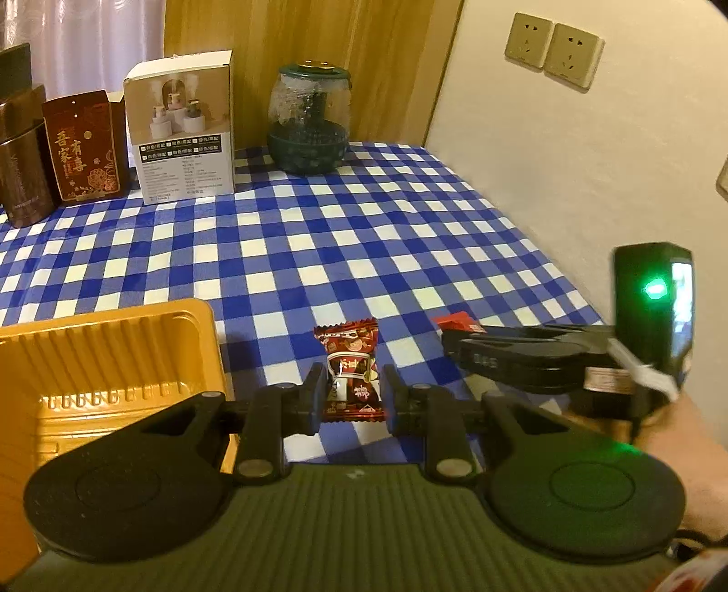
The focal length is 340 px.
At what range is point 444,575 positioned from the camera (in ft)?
0.113

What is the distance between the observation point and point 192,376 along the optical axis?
9.12 inches

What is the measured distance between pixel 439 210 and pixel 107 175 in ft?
1.591

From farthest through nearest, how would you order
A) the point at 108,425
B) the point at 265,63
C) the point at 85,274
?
the point at 265,63 > the point at 85,274 > the point at 108,425

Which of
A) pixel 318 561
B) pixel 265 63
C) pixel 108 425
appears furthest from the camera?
pixel 265 63

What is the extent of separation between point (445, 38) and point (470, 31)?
2.06 inches

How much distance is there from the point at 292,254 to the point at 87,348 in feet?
0.755

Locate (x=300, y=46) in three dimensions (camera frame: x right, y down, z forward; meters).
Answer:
(-0.085, -0.382, 0.431)

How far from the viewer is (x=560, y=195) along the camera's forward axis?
0.407 m

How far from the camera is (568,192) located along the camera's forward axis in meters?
0.392

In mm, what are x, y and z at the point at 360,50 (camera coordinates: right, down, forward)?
(10, -402, 469)

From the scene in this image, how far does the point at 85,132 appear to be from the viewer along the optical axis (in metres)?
0.302

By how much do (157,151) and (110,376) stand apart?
11.02 inches

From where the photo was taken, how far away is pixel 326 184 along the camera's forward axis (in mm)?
479

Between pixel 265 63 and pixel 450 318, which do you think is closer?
pixel 450 318

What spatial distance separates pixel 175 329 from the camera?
21.8cm

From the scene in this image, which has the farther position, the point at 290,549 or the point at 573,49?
the point at 573,49

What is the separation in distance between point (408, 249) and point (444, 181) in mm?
227

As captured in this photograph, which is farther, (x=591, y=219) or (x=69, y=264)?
(x=591, y=219)

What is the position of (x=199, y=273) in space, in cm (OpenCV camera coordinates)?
(-15.8, -1.6, 32.0)

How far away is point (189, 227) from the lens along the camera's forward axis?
368 millimetres

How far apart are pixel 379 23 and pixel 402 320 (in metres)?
0.490

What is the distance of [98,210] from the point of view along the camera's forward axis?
0.364 metres
